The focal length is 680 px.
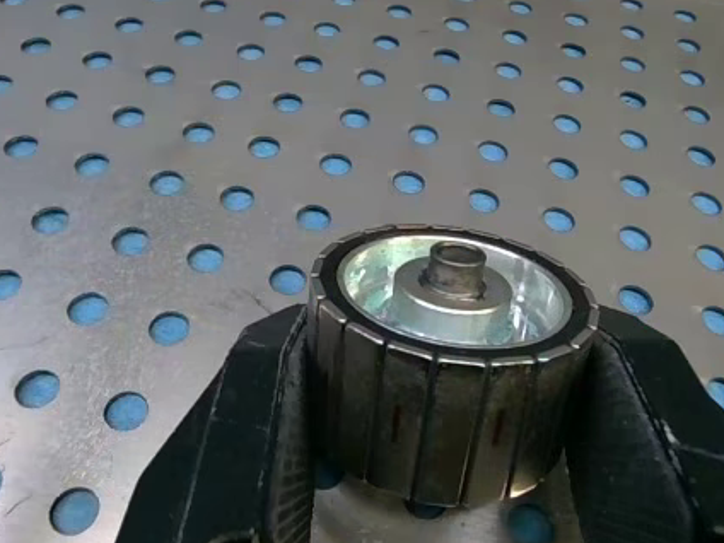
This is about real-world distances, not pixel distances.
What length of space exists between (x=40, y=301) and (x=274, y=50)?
92mm

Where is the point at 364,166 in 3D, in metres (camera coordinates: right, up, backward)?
(0.000, 0.024, -0.152)

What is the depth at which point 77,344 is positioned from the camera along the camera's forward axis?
11.6cm

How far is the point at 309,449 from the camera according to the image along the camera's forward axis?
0.096m

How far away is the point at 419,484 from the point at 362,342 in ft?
0.070

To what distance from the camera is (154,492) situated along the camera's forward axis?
63 millimetres

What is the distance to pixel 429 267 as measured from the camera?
0.092 m

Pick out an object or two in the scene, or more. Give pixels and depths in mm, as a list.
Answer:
- metal roller (449, 335): 82 mm

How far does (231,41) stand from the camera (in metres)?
0.176

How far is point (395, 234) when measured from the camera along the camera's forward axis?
0.343ft

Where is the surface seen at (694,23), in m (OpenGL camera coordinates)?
(0.104, 0.078, -0.209)

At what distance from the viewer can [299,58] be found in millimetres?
176

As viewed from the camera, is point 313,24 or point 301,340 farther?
point 313,24

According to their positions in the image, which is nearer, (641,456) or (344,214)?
(641,456)

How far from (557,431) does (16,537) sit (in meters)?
0.077

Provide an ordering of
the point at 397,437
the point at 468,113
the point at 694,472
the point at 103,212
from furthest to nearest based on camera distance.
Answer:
1. the point at 468,113
2. the point at 103,212
3. the point at 397,437
4. the point at 694,472

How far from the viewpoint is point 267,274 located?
0.130 metres
